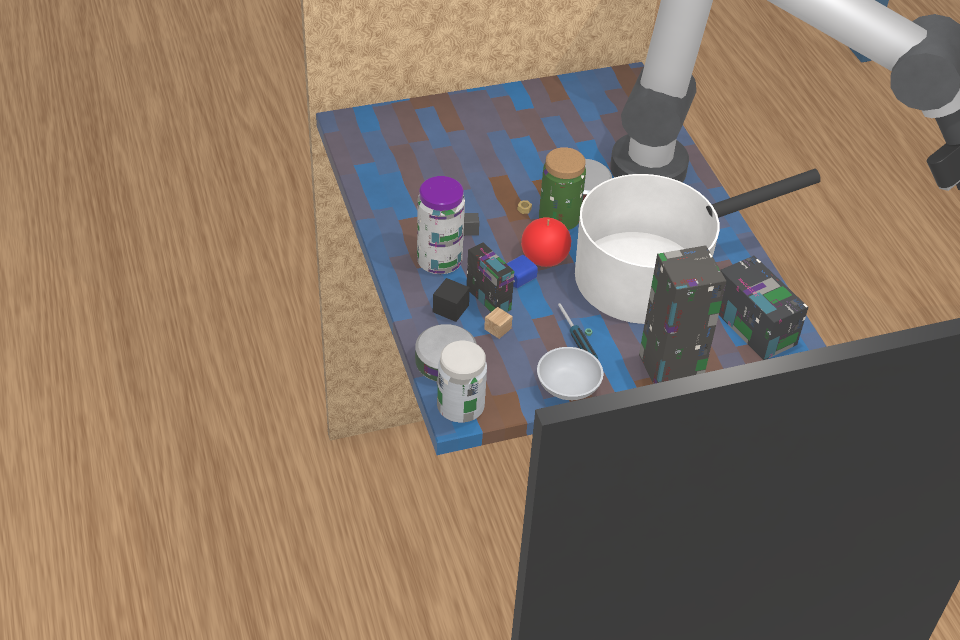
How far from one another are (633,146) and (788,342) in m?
0.424

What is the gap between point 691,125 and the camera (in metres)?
3.718

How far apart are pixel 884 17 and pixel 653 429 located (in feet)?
2.869

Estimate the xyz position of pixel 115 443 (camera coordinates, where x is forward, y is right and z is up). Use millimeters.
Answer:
(2899, -761, -258)

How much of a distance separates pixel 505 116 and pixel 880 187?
1594mm

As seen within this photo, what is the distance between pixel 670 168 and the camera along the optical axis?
2.189m

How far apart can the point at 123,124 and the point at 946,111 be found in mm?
2317

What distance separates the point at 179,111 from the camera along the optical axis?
3674 millimetres

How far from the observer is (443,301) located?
1970 millimetres

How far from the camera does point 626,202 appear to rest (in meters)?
2.084

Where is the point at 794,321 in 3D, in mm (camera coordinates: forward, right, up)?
(1931, 437, -2)

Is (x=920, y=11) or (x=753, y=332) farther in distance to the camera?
(x=920, y=11)

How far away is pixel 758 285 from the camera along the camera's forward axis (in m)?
1.950

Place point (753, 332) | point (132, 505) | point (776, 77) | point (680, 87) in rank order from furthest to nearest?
point (776, 77) → point (132, 505) → point (680, 87) → point (753, 332)

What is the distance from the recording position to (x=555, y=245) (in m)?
2.026

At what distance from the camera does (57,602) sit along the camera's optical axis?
2631mm

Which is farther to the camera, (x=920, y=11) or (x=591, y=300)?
(x=920, y=11)
